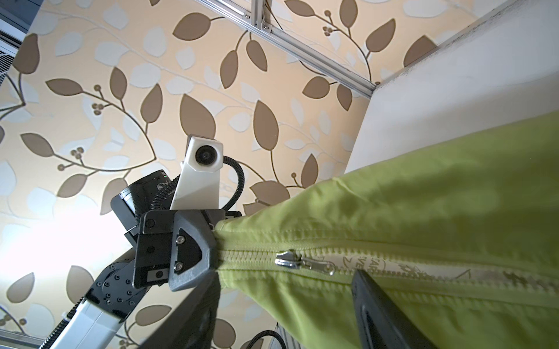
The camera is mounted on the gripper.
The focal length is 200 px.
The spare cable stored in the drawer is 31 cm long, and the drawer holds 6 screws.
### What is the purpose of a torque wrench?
A torque wrench is used to tighten a fastener to a specified torque.

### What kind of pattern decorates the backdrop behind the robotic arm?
The backdrop is decorated with a pattern of leaves and branches.

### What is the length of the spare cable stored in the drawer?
The spare cable is 31 cm long.

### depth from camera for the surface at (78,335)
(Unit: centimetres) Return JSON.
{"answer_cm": 24.0}

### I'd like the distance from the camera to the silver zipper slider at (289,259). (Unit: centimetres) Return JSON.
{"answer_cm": 12.0}

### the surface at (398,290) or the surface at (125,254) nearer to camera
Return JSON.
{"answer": "surface at (398,290)"}

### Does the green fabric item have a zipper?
Yes, the green fabric item has a zipper.

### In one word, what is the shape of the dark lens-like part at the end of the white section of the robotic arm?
Round

